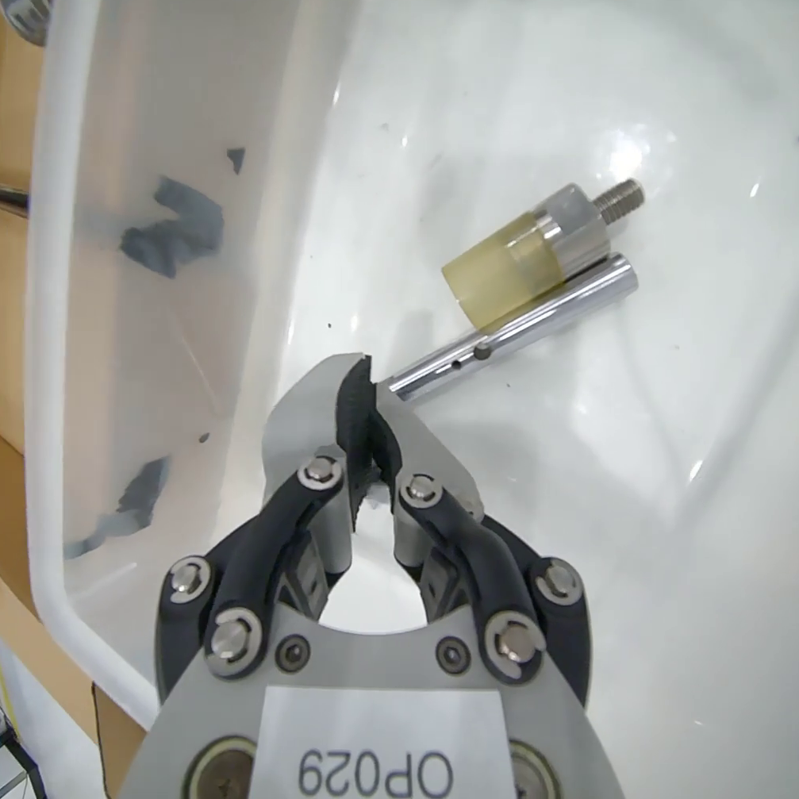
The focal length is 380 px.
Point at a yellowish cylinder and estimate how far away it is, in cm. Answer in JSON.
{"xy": [510, 266], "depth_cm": 12.1}
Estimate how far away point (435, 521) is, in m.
0.080
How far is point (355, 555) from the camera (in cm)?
18.1
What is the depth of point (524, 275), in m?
0.121
